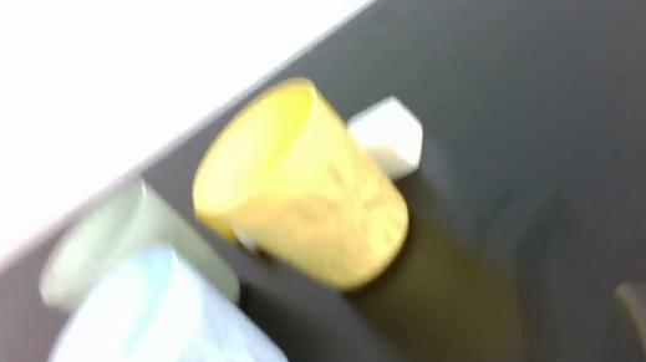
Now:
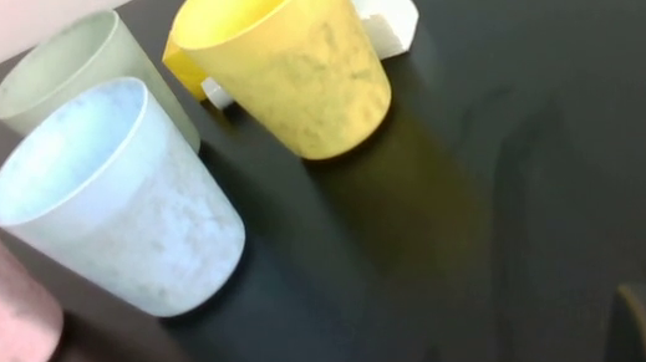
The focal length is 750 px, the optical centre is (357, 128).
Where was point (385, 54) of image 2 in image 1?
[395, 176]
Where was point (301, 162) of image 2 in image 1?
[334, 293]
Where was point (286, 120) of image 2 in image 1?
[311, 256]
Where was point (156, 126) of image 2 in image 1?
[188, 288]
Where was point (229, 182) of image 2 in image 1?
[270, 323]
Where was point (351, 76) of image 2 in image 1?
[364, 206]
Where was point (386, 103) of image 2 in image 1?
[404, 222]
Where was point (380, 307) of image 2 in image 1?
out of view
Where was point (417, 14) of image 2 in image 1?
[421, 129]
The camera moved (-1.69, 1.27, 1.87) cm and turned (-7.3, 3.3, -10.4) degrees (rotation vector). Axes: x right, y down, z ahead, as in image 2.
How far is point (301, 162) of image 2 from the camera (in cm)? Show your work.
In image 1: (334, 293)
Lens distortion: small
Without the rotation = (334, 293) rotated by (7.3, -3.3, 10.4) degrees = (271, 185)
Shift in x = 271 - 301 = -30 px
Pixels from centre = 271 - 357 = -86 px
Depth = (focal length × move right - pixels from centre × move ahead) / shift = (750 × (-1.69) - (-86) × 1.87) / (-30) = (-1267.5 - (-160.82)) / (-30) = -1106.68 / (-30) = 36.9 cm
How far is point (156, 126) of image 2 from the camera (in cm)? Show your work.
In image 1: (188, 288)
Lens distortion: small
Without the rotation = (188, 288) rotated by (7.3, -3.3, 10.4) degrees = (128, 156)
Shift in y = 156 - 126 = 30 px
Pixels from centre = 156 - 128 = 28 px
Depth = (focal length × move down - pixels from centre × move ahead) / shift = (750 × 1.27 - 28 × 1.87) / 30 = (952.5 - 52.36) / 30 = 900.14 / 30 = 30.0 cm
